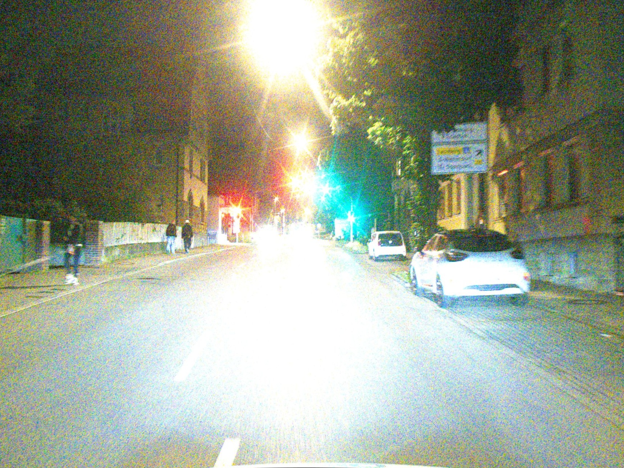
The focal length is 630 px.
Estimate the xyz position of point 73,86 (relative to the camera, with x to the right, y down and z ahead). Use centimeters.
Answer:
(-1590, -938, 4181)

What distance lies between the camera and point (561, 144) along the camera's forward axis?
667 inches

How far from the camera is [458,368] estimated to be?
7206mm

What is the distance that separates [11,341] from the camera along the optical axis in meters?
8.63

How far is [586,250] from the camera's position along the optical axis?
50.3ft

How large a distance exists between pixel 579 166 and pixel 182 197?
29.0 metres

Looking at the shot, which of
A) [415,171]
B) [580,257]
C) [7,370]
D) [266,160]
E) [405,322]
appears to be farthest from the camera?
[266,160]

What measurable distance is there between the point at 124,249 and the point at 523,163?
16.7 meters

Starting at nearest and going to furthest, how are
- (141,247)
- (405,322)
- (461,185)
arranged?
(405,322) → (461,185) → (141,247)

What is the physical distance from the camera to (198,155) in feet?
149

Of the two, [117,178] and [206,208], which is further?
[206,208]

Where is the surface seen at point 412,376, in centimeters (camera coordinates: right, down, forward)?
(108, 147, 681)

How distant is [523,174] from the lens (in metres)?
20.4

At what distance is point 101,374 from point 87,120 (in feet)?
123

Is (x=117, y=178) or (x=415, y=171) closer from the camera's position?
(x=415, y=171)

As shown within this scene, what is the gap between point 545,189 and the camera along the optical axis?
60.3 feet

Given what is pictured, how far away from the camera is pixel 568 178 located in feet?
54.7

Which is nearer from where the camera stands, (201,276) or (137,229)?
(201,276)

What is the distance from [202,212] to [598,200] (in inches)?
1451

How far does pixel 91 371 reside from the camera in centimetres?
682

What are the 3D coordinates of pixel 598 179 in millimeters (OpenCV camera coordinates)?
(6673, -1222, 14784)

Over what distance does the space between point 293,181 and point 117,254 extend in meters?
34.2

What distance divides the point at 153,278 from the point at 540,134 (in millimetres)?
12377
